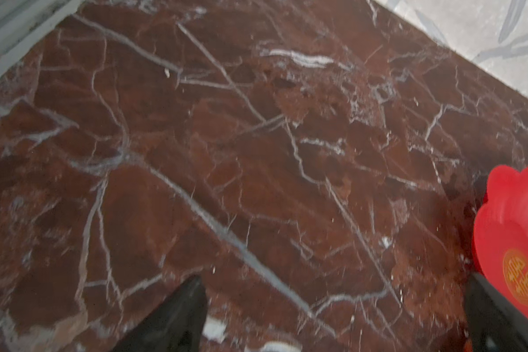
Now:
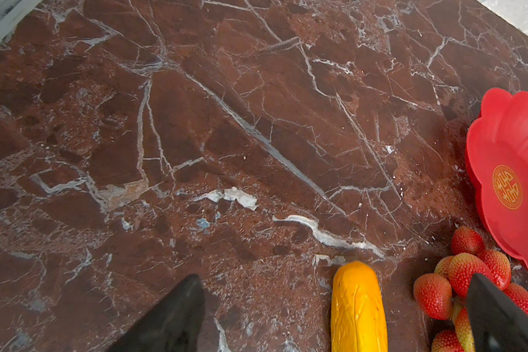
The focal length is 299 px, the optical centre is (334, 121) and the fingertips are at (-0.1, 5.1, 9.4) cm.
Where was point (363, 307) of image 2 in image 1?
out of view
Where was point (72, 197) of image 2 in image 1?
out of view
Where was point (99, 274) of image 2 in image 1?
out of view
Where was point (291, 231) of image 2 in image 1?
out of view
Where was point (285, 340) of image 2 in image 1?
out of view
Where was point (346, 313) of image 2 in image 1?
out of view
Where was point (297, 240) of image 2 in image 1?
out of view
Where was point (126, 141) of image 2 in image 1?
[65, 262]
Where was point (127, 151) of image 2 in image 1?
[64, 276]
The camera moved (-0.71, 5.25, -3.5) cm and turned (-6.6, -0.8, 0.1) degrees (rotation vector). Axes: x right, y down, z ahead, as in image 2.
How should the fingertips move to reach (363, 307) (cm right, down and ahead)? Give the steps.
Same point in image 1: out of view, so can't triangulate
Estimated depth ≈ 25.3 cm
Right of the camera ≈ 2.4 cm
Down from the camera ≈ 14.8 cm
Offset = (right, down, depth) - fingertips = (2.4, 14.8, 25.3) - (-0.1, 5.1, 9.4) = (2.5, 9.7, 15.9) cm
Between the fingers? no
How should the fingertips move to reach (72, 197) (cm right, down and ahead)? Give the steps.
Same point in image 1: out of view, so can't triangulate
Estimated depth ≈ 23.0 cm
Right of the camera ≈ -20.2 cm
Down from the camera ≈ 5.5 cm
Offset = (right, down, depth) - fingertips = (-20.2, 5.5, 23.0) - (-0.1, 5.1, 9.4) = (-20.1, 0.4, 13.6) cm
Between the fingers? no
